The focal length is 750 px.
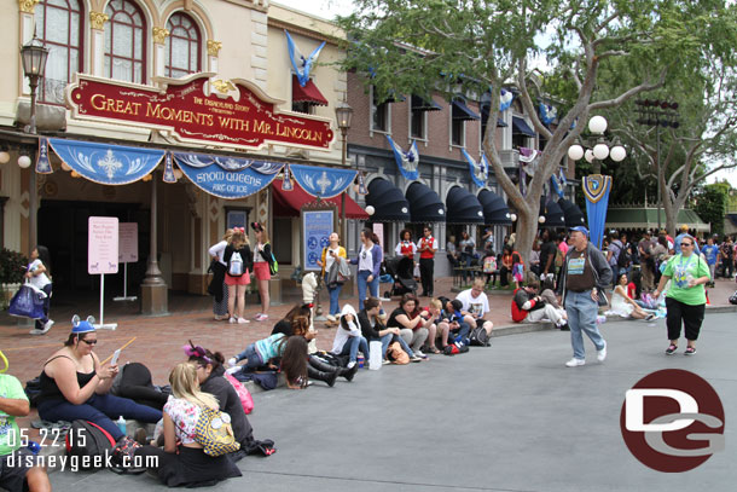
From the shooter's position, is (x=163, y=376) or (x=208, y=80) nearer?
(x=163, y=376)

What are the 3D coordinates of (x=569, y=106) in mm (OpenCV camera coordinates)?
(8704, -6012, 32250)

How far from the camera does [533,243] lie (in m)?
22.7

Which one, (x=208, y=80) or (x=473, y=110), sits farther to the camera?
(x=473, y=110)

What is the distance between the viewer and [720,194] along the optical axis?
52.7 meters

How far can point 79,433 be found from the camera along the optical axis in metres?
5.87

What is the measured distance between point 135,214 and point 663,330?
1439cm

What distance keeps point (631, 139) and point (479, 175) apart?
9975 millimetres

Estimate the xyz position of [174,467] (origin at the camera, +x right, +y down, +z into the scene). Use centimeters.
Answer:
(-142, 161, 544)

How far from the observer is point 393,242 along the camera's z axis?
2767 cm

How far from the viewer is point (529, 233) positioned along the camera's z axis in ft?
71.9

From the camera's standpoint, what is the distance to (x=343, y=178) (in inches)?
725

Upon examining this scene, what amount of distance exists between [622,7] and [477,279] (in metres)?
9.62

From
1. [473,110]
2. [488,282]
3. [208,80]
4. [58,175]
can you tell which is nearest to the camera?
[208,80]

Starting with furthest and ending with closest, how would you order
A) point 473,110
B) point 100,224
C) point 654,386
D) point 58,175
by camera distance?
1. point 473,110
2. point 58,175
3. point 100,224
4. point 654,386

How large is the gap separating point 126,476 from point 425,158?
24.1 metres

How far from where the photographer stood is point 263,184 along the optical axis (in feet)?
54.9

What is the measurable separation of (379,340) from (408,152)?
17.3 m

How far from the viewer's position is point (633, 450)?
604 cm

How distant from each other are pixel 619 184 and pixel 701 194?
1005 cm

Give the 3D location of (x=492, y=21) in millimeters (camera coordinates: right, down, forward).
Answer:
(3175, -5762, 19109)

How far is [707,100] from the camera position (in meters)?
33.9
